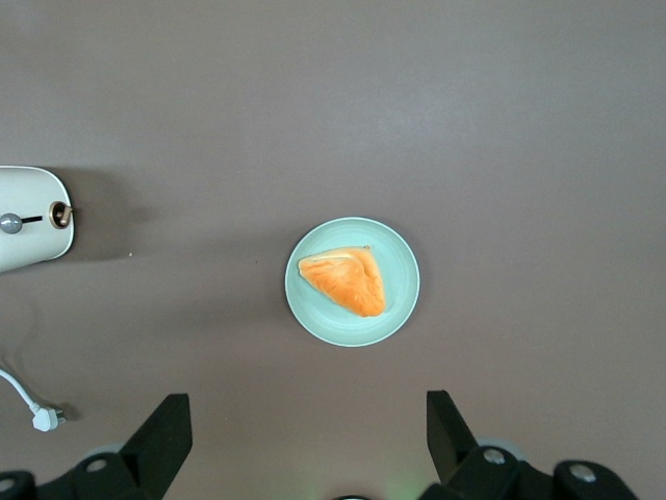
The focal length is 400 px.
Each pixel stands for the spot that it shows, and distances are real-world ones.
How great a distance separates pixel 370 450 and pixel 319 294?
29.3 centimetres

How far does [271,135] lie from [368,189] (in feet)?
0.530

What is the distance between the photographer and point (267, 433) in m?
0.672

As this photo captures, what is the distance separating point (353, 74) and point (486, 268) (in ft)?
1.144

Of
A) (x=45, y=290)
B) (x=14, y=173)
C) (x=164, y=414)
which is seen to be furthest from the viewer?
(x=45, y=290)

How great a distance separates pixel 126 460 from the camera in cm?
10.3

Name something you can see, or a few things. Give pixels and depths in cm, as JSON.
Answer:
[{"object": "green plate", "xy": [400, 303], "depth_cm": 62.0}, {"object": "button", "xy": [11, 221], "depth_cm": 46.1}]

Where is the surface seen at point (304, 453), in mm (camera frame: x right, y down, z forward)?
(-57, 345, 679)

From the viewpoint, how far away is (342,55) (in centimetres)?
55.9

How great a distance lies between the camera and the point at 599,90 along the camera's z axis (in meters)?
0.567

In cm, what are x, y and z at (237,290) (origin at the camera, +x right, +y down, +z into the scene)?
(-15.5, 6.1, 62.4)

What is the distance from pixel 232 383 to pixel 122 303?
217 mm

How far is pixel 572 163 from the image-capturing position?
0.586m

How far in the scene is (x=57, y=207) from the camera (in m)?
0.559

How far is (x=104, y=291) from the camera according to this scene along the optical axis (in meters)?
0.625

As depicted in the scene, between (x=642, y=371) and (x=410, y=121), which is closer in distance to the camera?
(x=410, y=121)

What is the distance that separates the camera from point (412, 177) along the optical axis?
0.591 meters

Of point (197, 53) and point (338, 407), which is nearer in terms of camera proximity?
point (197, 53)
